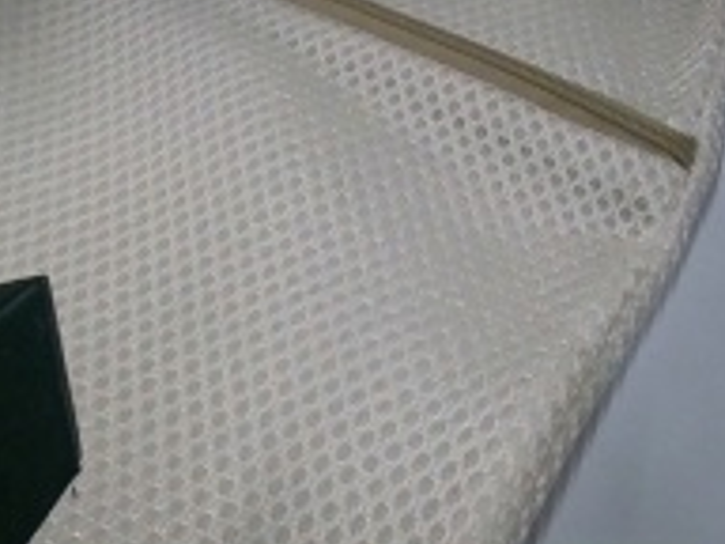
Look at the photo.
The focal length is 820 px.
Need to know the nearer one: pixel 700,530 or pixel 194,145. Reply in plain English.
Of pixel 700,530 and pixel 194,145, nearest the camera position is pixel 700,530.
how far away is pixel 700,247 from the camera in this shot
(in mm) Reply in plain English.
The distance from the camera to pixel 700,247 is 167 mm.
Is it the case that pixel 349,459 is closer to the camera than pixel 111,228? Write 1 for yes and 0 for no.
1
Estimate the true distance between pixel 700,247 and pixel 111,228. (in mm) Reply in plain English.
The distance separating pixel 700,247 and pixel 111,228 is roughly 119 mm.
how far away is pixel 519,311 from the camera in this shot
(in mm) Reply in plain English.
The camera is separated from pixel 519,311 by 153 mm.
